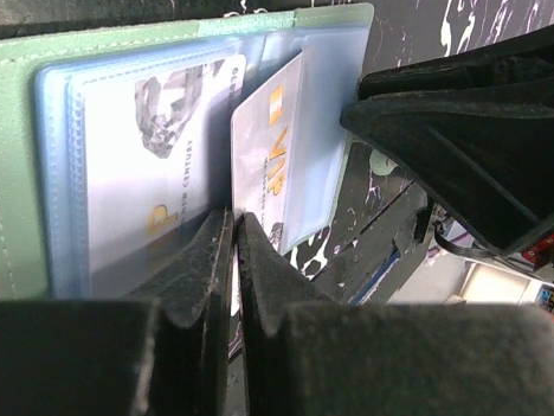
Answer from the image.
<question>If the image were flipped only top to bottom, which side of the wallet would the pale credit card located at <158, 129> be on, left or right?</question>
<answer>right</answer>
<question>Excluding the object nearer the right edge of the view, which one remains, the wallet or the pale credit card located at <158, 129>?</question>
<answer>the wallet</answer>
